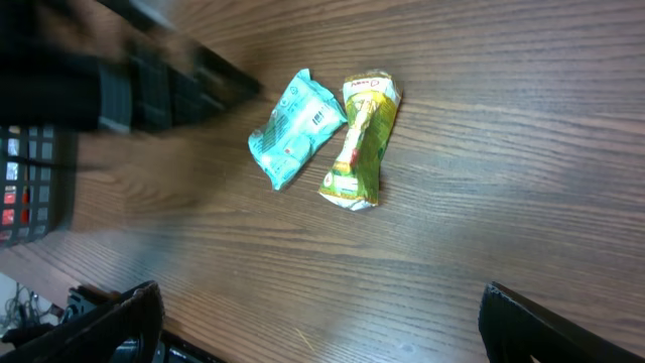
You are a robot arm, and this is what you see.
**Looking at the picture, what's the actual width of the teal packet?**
71 millimetres wide.

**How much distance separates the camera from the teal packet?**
It's about 369 millimetres away.

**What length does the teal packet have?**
close to 115 millimetres

